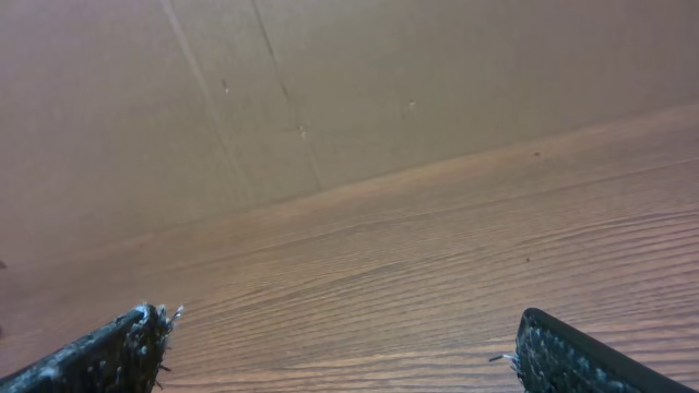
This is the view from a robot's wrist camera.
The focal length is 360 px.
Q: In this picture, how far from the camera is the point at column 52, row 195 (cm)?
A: approximately 73.9 centimeters
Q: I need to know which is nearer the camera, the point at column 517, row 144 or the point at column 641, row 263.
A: the point at column 641, row 263
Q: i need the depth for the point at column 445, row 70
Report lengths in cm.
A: approximately 55.0 centimeters
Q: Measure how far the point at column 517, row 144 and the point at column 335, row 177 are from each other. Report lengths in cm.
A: approximately 31.1 centimeters
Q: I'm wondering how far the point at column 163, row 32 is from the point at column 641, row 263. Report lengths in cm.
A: approximately 69.3 centimeters
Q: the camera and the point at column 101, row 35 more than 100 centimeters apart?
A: nope
